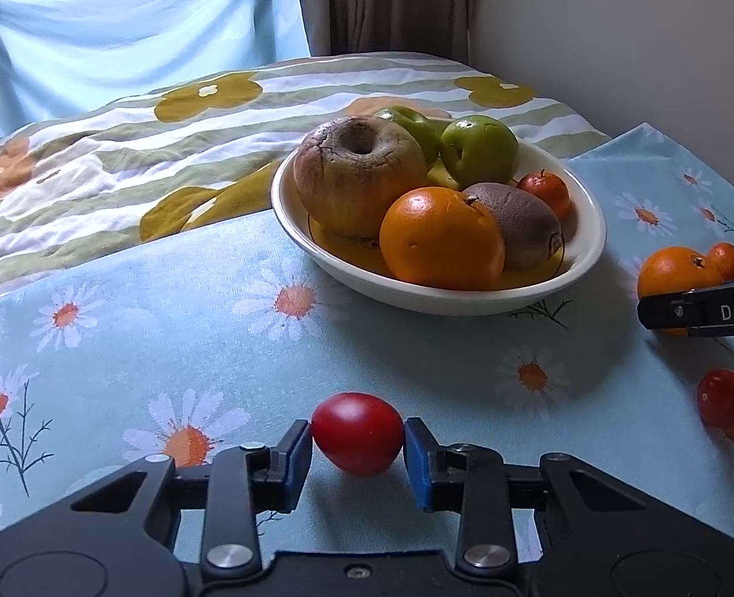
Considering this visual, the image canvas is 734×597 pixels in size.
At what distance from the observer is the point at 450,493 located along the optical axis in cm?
9.7

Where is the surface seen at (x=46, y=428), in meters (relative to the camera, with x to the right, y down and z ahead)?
(-0.159, 0.061, 0.166)

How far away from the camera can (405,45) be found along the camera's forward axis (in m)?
1.317

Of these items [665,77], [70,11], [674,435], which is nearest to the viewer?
[674,435]

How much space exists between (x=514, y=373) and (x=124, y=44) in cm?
150.3

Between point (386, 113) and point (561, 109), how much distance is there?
755mm

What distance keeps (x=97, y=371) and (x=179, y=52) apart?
4.582ft

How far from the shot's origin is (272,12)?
1240mm

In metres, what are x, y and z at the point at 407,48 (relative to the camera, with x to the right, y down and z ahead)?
(0.144, -0.868, 1.327)

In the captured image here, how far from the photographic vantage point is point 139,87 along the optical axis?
3.884ft

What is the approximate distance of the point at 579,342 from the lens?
209 millimetres

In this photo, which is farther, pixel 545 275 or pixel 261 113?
pixel 261 113

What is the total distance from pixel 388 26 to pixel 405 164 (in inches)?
53.49

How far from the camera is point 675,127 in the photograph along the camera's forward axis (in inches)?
29.50

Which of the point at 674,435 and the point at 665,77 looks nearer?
the point at 674,435

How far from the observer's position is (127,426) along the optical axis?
171 millimetres

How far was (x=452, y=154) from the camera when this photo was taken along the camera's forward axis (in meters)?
0.273

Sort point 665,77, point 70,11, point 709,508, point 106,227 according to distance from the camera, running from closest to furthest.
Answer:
point 709,508
point 106,227
point 665,77
point 70,11

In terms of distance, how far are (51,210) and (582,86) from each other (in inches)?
49.56

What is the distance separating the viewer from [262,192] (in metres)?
0.587

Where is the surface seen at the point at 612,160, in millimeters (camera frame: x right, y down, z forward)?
(243, -140, 368)

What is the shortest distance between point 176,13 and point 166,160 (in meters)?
0.801

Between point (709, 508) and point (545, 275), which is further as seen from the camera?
point (545, 275)
